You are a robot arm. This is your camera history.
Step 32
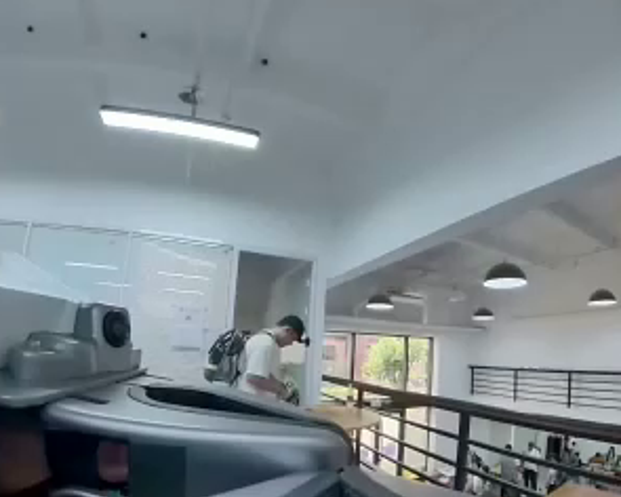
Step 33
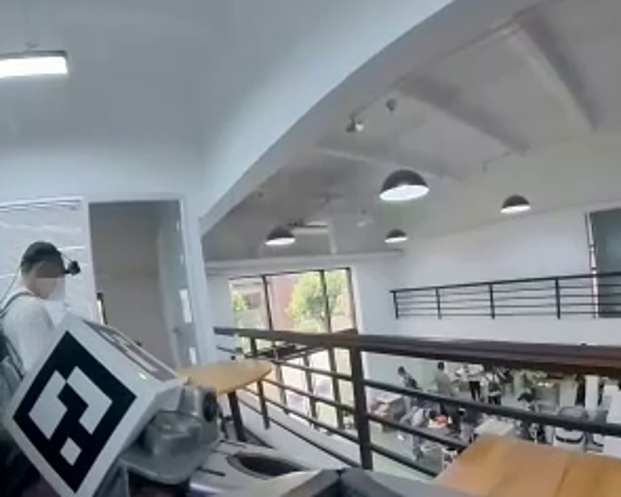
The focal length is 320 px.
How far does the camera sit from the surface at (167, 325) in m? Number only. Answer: 3.65
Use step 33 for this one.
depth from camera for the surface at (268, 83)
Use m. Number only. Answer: 2.07
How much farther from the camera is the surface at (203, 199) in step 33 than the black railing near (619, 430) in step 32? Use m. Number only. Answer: 2.46
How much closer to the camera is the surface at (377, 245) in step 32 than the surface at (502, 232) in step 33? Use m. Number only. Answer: 3.14
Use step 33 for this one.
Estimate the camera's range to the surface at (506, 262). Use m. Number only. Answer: 5.93
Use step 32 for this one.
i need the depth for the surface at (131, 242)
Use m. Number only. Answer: 3.14
